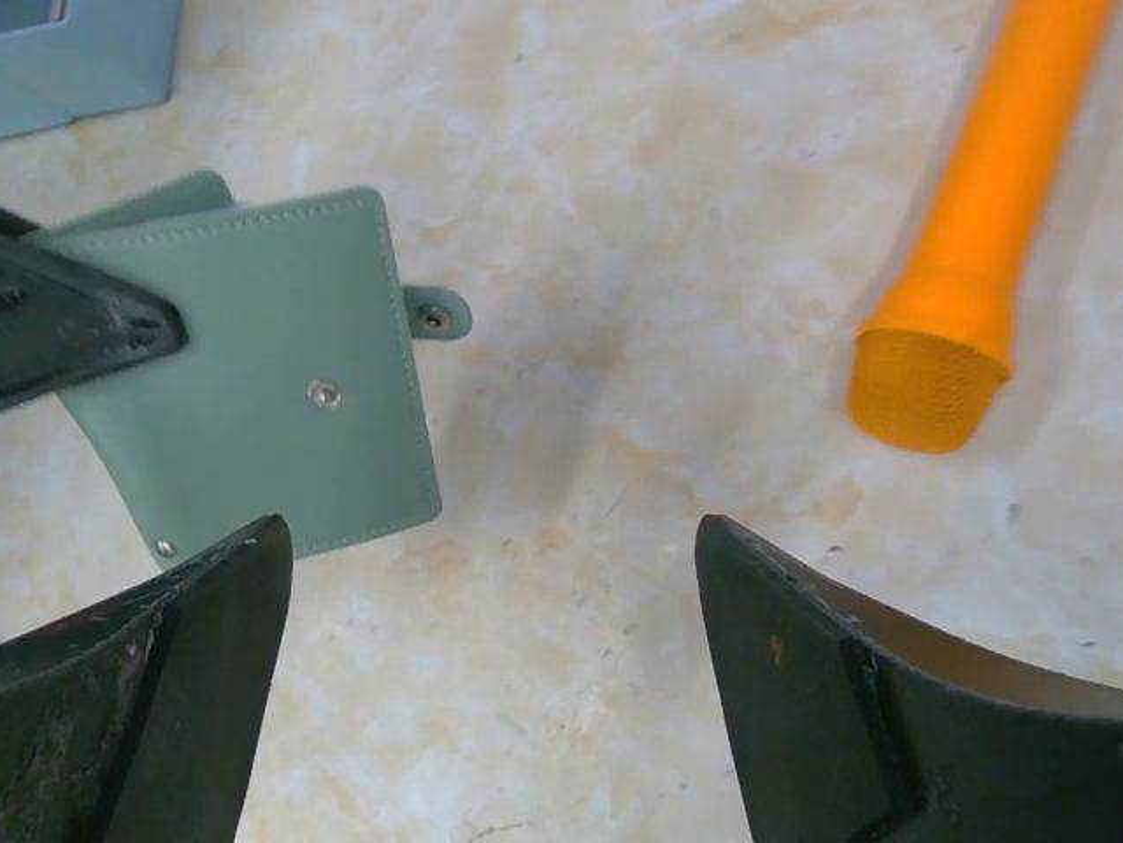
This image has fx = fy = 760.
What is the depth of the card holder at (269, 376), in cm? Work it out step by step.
Real size ≈ 10.0 cm
Edges: (242, 206), (296, 557)
Size in pixels = √((296 − 242)² + (557 − 206)²) = 355 px
Depth = focal length × real size / size in pixels = 760 × 10.0 / 355 = 21.4 cm
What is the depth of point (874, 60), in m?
0.309
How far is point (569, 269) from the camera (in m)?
0.335
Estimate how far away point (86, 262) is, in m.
0.178
